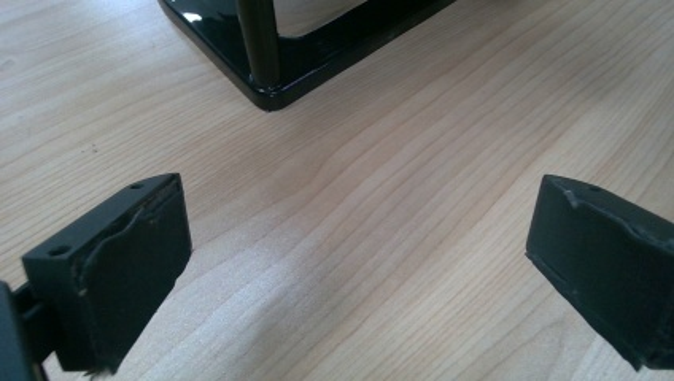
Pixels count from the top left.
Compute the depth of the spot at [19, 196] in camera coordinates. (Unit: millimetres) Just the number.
165
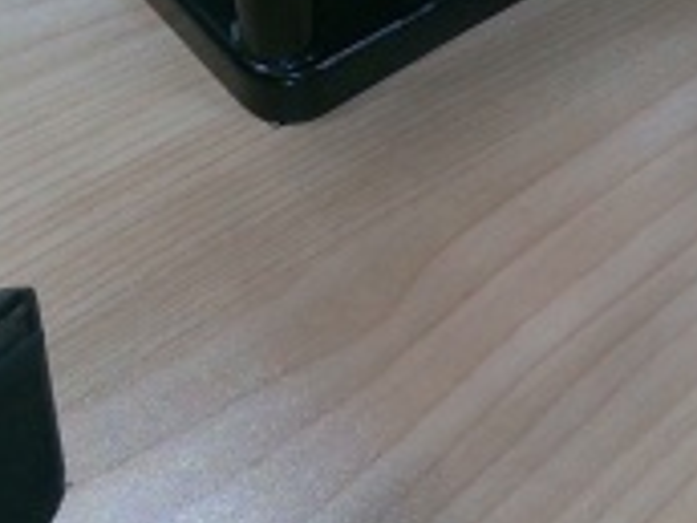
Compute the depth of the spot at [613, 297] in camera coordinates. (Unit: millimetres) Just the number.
167
